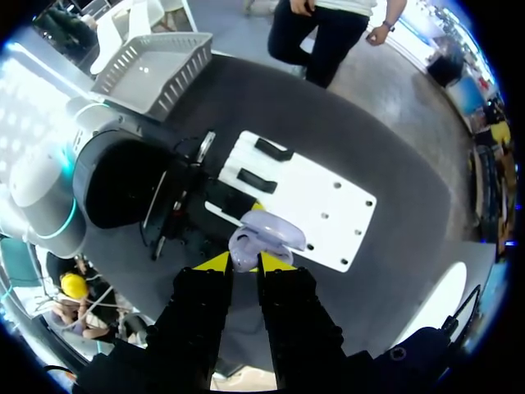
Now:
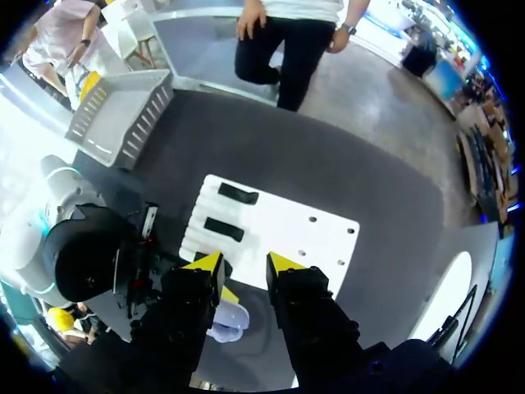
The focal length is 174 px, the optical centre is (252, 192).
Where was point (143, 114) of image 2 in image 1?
[182, 69]
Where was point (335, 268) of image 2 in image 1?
[352, 237]
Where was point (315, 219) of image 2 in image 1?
[339, 185]
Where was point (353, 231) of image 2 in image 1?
[370, 203]
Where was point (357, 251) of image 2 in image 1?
[372, 225]
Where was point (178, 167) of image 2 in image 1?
[214, 122]
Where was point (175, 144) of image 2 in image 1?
[212, 101]
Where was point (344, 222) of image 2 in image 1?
[364, 195]
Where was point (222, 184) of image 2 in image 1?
[259, 139]
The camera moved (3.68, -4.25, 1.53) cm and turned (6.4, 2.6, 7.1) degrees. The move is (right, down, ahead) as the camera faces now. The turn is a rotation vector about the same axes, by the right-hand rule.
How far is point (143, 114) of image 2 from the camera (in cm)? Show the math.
Match in image 1: (182, 69)
Lens distortion: too large to triangulate
Estimated depth: about 26.7 cm
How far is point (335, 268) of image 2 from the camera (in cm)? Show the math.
Match in image 1: (352, 237)
Lens distortion: too large to triangulate
Estimated depth: about 26.0 cm
